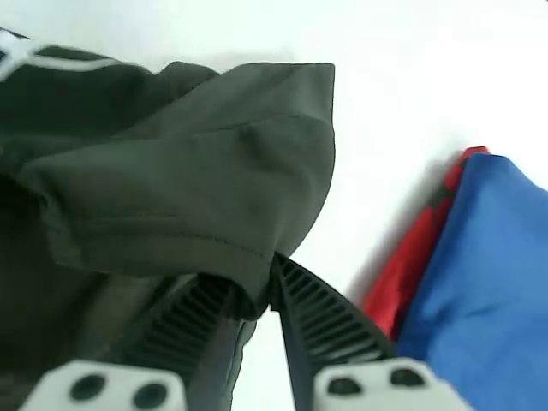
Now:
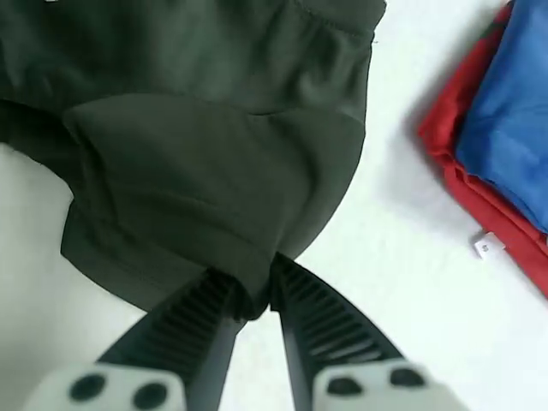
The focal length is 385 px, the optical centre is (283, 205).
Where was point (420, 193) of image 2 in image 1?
hidden
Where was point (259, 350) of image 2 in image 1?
out of view
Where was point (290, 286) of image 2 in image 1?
on the gripper
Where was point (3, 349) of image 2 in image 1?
out of view
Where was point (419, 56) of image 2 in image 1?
[363, 223]
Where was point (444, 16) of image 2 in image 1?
[390, 177]
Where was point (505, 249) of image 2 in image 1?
out of view
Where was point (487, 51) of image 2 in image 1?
[433, 225]
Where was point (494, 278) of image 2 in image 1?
out of view
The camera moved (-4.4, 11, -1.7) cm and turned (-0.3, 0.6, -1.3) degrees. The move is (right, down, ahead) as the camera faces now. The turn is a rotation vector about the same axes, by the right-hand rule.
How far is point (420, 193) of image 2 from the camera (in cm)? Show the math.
In image 1: hidden, so can't triangulate
Depth ≈ 25.4 cm
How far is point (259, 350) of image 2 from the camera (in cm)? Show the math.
In image 1: out of view, so can't triangulate
Depth ≈ 23.4 cm
